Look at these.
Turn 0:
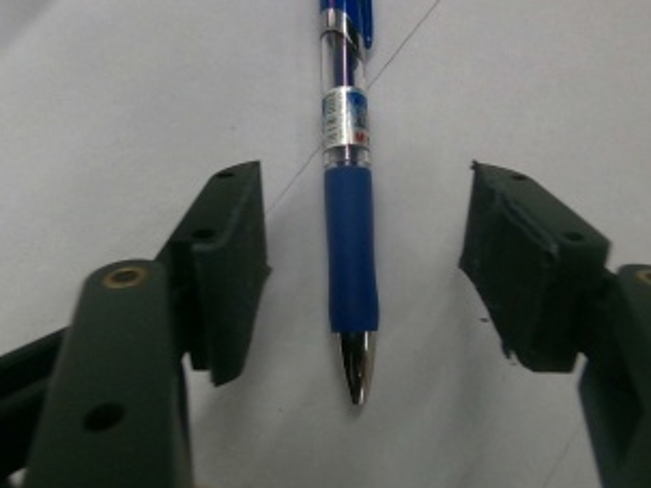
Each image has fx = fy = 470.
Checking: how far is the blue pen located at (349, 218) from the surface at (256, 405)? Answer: Approx. 49 mm.
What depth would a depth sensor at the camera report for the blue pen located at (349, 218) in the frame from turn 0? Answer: Approx. 109 mm.
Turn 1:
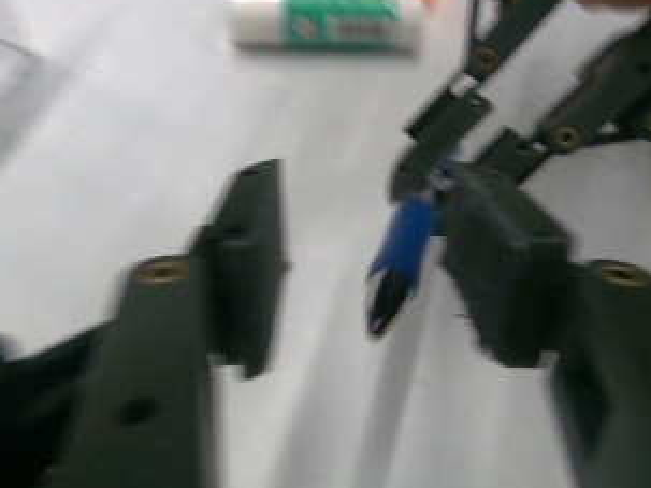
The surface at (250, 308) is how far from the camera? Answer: Approx. 85 mm.
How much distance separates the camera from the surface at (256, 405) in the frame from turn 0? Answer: Approx. 110 mm.
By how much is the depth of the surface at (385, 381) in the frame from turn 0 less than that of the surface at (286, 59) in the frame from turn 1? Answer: 128 mm.
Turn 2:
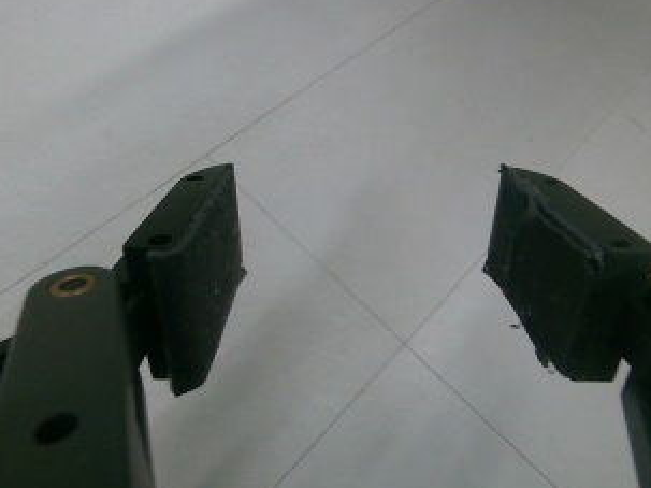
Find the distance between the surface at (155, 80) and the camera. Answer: Approx. 177 mm.
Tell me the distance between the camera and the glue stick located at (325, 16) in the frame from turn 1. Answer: Approx. 224 mm.
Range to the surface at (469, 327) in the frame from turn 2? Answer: Approx. 146 mm.
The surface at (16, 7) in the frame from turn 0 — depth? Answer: Approx. 129 mm.
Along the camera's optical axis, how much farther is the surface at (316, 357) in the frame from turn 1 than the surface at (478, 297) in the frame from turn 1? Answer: Approx. 80 mm.
